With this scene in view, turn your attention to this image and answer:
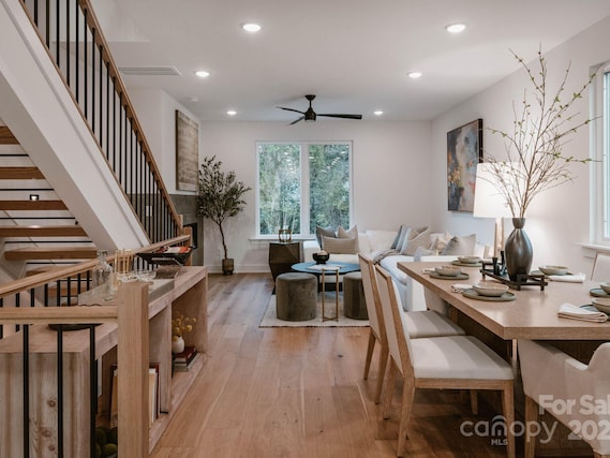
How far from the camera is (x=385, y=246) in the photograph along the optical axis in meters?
7.58

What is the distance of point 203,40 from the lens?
4.10m

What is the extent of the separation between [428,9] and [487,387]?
8.89 feet

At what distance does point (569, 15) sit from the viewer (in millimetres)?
3540

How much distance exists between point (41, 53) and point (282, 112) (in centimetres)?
507

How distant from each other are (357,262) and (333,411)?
3.86 meters

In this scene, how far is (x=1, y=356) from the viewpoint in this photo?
176cm

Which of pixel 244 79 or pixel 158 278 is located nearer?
pixel 158 278

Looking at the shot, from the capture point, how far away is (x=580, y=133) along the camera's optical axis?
3.95m

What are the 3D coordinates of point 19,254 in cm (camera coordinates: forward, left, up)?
(372, 228, -21)

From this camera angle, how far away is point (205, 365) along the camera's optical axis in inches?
140

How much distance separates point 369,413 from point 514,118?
12.3ft

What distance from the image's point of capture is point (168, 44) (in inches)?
166

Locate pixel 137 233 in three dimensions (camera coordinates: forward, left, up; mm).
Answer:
(3774, 1356, -35)

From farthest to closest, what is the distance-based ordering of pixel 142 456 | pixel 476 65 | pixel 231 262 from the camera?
pixel 231 262, pixel 476 65, pixel 142 456

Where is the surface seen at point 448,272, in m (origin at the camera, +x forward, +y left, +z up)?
(2.79, -0.86, -0.26)

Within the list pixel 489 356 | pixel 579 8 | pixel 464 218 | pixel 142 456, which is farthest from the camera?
pixel 464 218

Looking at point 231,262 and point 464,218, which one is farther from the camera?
point 231,262

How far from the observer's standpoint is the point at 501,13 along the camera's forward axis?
11.5 ft

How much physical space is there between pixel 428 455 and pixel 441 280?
959 millimetres

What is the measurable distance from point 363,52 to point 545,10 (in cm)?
157

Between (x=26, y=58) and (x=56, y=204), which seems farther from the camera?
(x=56, y=204)

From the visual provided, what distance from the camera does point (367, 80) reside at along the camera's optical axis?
5.46 meters
